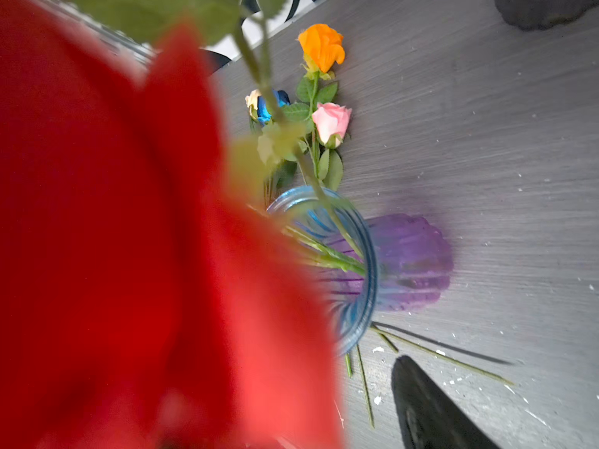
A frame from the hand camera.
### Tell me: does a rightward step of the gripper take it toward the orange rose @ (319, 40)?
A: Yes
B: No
A: Yes

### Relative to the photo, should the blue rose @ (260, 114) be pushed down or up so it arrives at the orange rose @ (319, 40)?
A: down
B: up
B: up

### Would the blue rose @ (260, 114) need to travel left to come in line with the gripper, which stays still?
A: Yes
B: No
B: No

